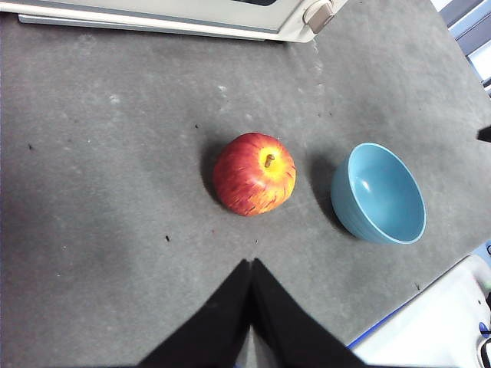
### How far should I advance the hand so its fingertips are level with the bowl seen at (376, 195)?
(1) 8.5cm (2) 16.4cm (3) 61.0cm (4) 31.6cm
4

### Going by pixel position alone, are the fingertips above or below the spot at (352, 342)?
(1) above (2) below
1

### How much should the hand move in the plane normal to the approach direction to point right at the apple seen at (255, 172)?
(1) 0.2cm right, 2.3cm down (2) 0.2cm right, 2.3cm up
1

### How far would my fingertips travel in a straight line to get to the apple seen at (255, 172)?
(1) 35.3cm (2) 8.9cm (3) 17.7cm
3

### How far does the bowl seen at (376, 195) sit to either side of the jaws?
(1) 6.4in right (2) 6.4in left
1

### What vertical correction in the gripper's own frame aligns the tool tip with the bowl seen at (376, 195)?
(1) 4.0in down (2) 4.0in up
1

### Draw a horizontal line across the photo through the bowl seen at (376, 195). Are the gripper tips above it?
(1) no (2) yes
1

